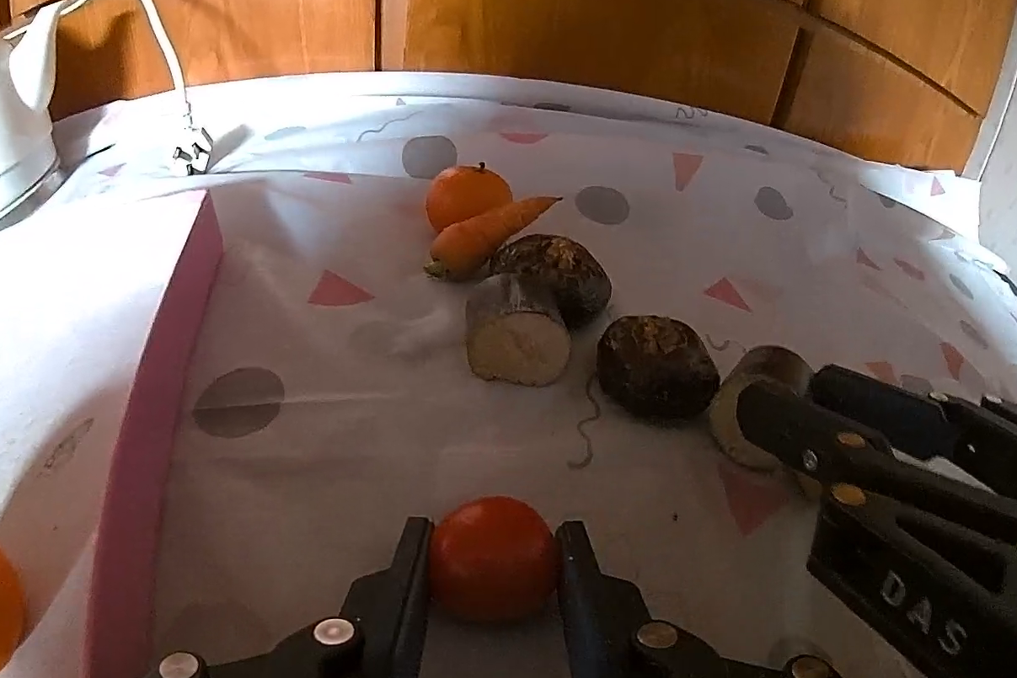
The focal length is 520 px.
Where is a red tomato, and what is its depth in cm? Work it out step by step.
Pixel: (494, 553)
Opposite edges: (430, 558), (559, 558)
Span in the image = 559 - 430 = 129 px
Physical span ≈ 2.8 cm
Distance from the camera = focal length · physical span / span in the image = 520 · 2.8 / 129 = 11.3 cm
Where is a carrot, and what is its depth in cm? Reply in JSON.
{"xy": [465, 245], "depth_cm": 19.7}
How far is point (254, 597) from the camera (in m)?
0.108
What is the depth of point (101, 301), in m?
0.173
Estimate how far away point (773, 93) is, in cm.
39.0
